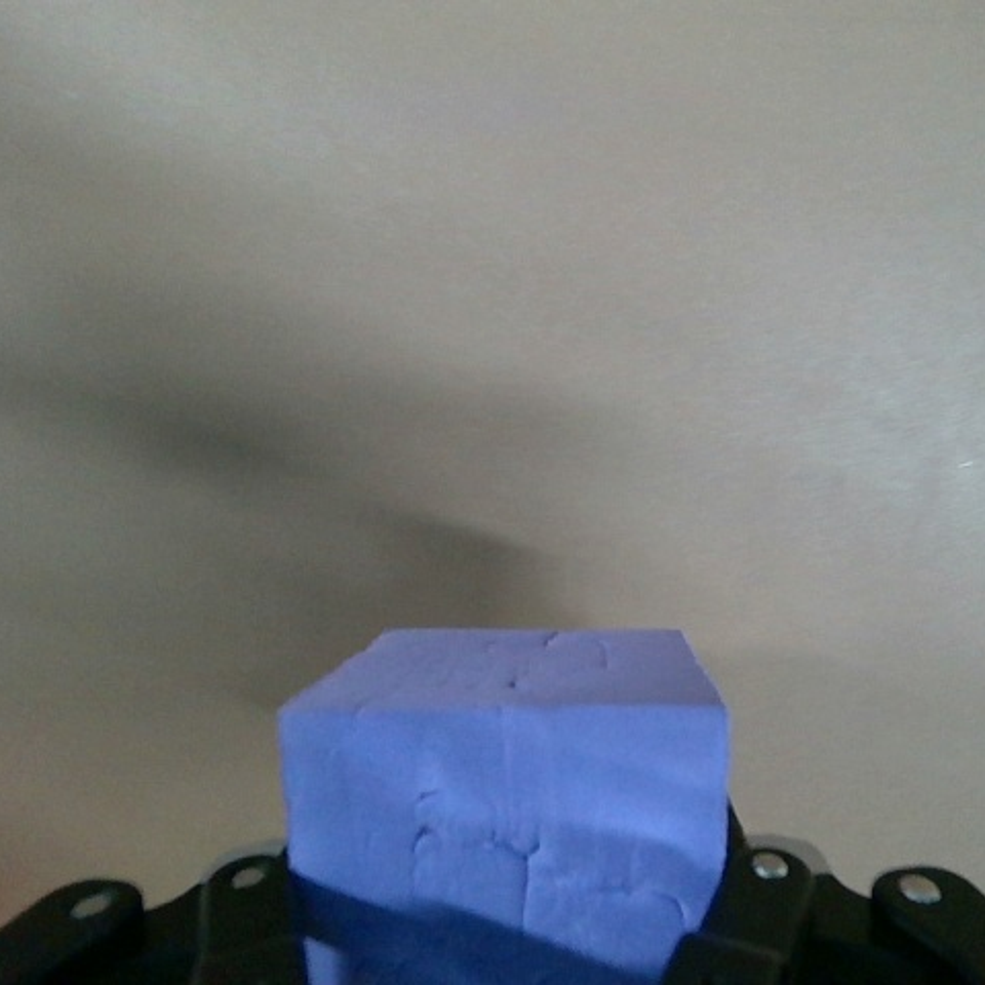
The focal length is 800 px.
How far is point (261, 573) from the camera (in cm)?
25.4
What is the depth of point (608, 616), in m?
0.245
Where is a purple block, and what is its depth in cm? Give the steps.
Pixel: (518, 780)
Endpoints: (288, 806), (725, 806)
Size in pixels = 725 - 288 = 437 px
Actual size ≈ 5.7 cm
Distance = focal length * actual size / size in pixels = 800 * 5.7 / 437 = 10.4 cm
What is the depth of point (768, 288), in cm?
23.1
